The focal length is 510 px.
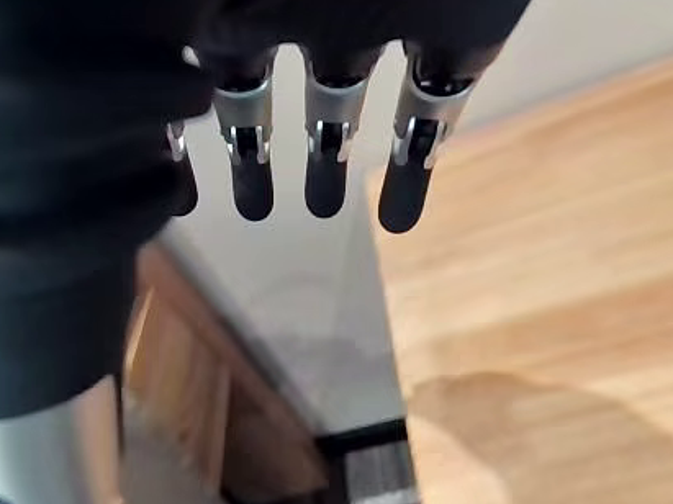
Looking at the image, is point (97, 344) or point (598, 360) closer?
point (97, 344)

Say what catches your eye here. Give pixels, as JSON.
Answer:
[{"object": "wooden nightstand", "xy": [629, 313]}]

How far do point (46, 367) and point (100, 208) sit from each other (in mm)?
22

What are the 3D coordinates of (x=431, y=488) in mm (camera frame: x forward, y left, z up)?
(347, -65, -162)

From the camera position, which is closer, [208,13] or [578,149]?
[208,13]

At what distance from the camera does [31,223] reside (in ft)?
0.167

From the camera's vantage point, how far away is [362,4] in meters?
0.078

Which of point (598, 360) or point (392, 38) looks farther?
point (598, 360)

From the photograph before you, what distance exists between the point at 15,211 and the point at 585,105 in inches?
22.80

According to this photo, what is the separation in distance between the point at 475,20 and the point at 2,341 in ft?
0.267

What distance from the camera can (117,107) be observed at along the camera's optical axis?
0.168ft

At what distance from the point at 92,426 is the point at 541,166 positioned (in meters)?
0.504

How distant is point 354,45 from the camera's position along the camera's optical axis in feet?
0.279

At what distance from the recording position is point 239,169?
0.181 metres

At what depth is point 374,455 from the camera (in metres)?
1.014

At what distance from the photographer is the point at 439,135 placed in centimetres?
15.8

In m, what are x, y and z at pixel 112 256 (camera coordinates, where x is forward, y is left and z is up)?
(0.058, 0.026, 0.000)

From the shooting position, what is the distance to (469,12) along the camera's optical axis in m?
0.087
